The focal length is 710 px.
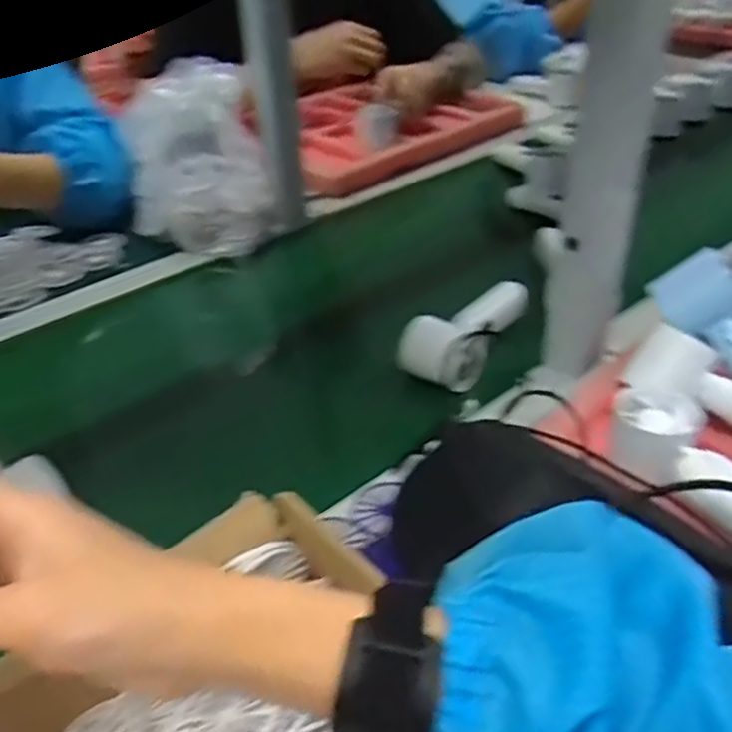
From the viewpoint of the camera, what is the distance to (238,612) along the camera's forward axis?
255 millimetres

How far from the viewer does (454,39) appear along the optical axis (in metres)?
1.21

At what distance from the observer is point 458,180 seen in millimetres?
1205

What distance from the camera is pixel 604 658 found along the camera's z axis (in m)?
0.23

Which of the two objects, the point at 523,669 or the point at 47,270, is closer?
the point at 523,669

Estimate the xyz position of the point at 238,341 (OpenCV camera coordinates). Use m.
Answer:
(-0.182, -0.035, 1.011)

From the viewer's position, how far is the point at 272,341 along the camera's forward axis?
39.74 inches

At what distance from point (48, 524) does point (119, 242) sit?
25.98 inches

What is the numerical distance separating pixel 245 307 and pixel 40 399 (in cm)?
30.6

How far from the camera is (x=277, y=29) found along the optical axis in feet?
2.44

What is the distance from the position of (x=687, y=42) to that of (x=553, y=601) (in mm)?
1431

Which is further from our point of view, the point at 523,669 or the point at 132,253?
the point at 132,253

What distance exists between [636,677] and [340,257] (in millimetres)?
1155

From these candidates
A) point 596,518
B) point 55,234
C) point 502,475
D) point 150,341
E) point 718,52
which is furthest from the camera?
point 718,52

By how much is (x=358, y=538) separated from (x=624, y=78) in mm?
353

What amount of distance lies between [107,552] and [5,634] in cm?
4.1

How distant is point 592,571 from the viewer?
9.95 inches

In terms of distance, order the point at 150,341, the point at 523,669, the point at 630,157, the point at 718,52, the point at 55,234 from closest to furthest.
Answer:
the point at 523,669 < the point at 630,157 < the point at 55,234 < the point at 150,341 < the point at 718,52

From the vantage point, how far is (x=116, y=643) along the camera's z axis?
0.24 meters

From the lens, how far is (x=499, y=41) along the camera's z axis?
1271 millimetres

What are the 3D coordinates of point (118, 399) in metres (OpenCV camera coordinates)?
(-0.355, 0.048, 1.011)

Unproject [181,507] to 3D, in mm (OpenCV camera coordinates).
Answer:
(-283, 216, 1079)

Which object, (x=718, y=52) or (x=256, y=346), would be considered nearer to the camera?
(x=256, y=346)
